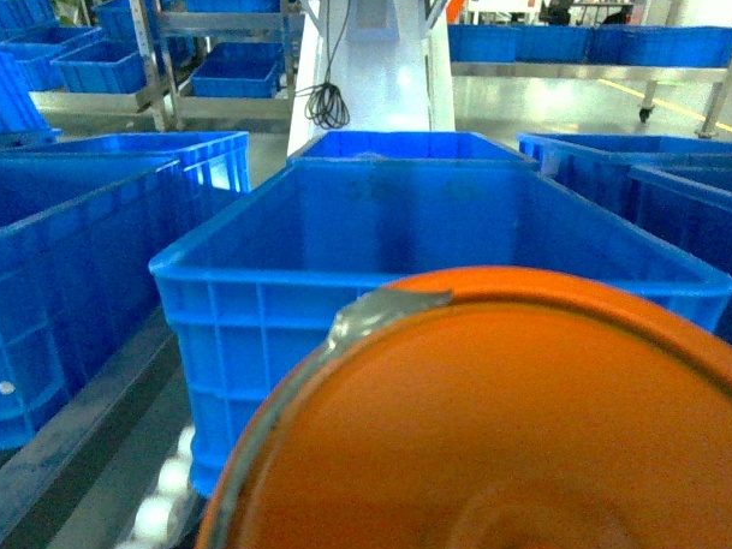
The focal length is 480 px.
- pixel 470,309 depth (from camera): 16.8 cm.
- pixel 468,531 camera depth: 12.9 cm.
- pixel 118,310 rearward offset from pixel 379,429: 35.0 cm.
